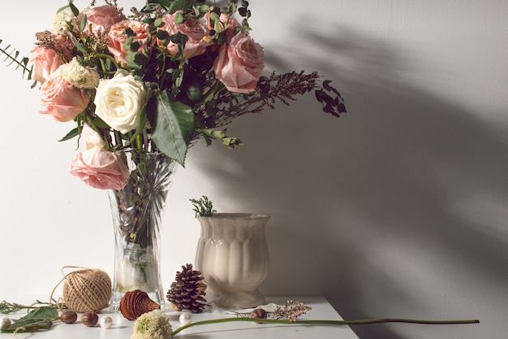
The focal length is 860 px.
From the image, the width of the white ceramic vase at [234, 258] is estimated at 0.1 m.
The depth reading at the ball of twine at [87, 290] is 1.3 m.
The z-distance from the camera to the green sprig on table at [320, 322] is 1.2 m.
